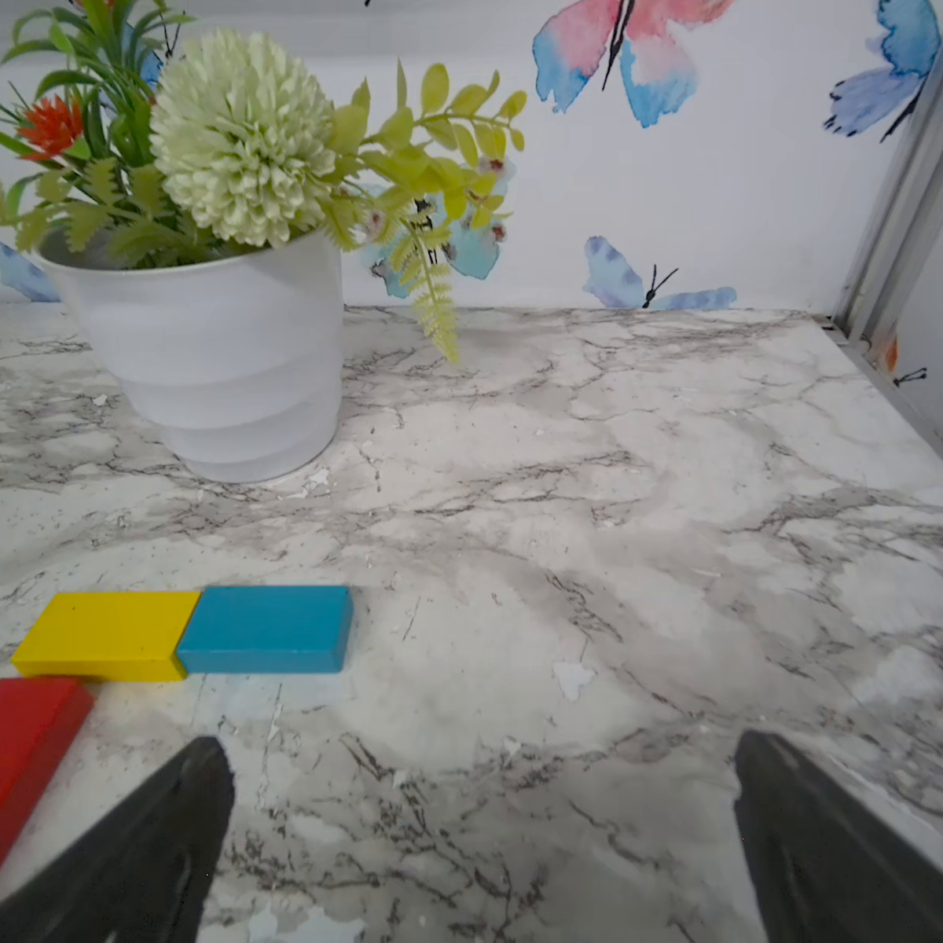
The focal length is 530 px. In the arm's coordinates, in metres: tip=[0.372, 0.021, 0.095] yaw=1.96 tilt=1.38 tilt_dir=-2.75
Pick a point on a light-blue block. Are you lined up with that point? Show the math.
Light-blue block: pixel (260, 630)
Where the gripper would land, going straight down: (474, 927)
Error right in the picture: about -0.082 m
Error up in the picture: about 0.080 m
Picture right, in the arm's axes = (cos(yaw), sin(yaw)) = (cos(1.96), sin(1.96)) = (-0.379, 0.925)
Picture up, in the arm's axes = (-sin(yaw), cos(yaw)) = (-0.925, -0.379)
Move = error right * picture right + error up * picture up = -0.082 * (-0.379, 0.925) + 0.080 * (-0.925, -0.379) = (-0.043, -0.106) m
New position = tip + move = (0.372, 0.021) + (-0.043, -0.106) = (0.329, -0.085) m
Distance to move = sqrt((-0.043)^2 + (-0.106)^2) = 0.114 m
Lined up (within 0.02 m)? 0.114 >= 0.02, so no
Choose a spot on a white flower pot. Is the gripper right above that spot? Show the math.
White flower pot: pixel (218, 339)
Where the gripper would land, going straight down: (474, 927)
Error right in the picture: about -0.107 m
Error up in the picture: about 0.158 m
Picture right, in the arm's axes = (cos(yaw), sin(yaw)) = (cos(1.96), sin(1.96)) = (-0.379, 0.925)
Picture up, in the arm's axes = (-sin(yaw), cos(yaw)) = (-0.925, -0.379)
Move = error right * picture right + error up * picture up = -0.107 * (-0.379, 0.925) + 0.158 * (-0.925, -0.379) = (-0.106, -0.159) m
New position = tip + move = (0.372, 0.021) + (-0.106, -0.159) = (0.266, -0.138) m
Distance to move = sqrt((-0.106)^2 + (-0.159)^2) = 0.191 m
Lined up (within 0.02 m)? 0.191 >= 0.02, so no
